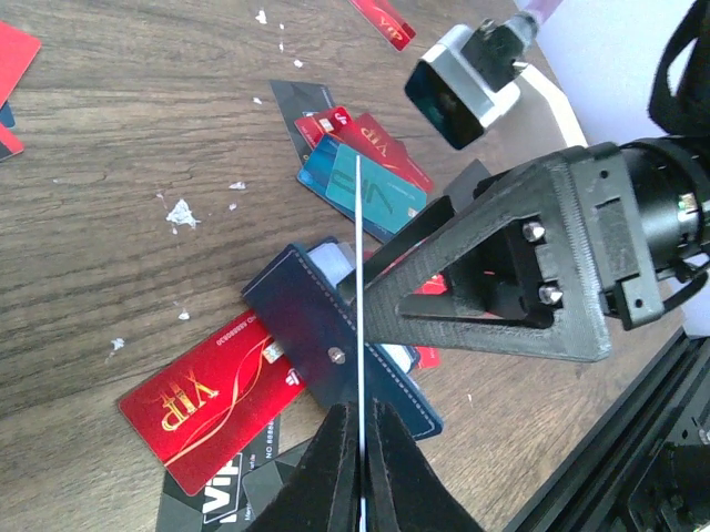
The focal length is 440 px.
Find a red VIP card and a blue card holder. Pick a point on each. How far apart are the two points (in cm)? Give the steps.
Red VIP card: pixel (195, 412), depth ≈ 20.9 cm
Blue card holder: pixel (306, 316), depth ≈ 21.1 cm
Difference in the image plane ≈ 7.1 cm
Depth difference = 21.1 − 20.9 = 0.2 cm
Distance = √(difference in the image plane² + depth difference²) = √(7.1² + 0.2²) = 7.1 cm
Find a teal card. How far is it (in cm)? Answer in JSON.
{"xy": [393, 200], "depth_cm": 33.9}
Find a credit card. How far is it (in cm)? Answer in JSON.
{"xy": [220, 509], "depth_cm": 19.9}
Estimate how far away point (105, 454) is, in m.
0.18
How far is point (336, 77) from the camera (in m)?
0.36
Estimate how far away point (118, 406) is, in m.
0.19
